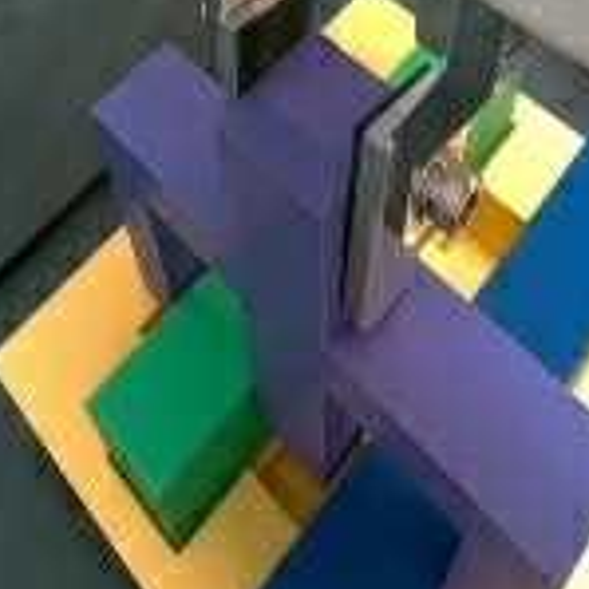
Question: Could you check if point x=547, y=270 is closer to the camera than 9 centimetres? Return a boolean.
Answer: false

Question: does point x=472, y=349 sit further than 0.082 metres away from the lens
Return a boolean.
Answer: true

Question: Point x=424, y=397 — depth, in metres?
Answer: approx. 0.139 metres

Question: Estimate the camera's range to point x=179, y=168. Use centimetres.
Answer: approx. 17.4 centimetres

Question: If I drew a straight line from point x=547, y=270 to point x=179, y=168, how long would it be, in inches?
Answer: approx. 5.0 inches

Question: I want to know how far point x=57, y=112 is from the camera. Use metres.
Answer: approx. 0.326 metres

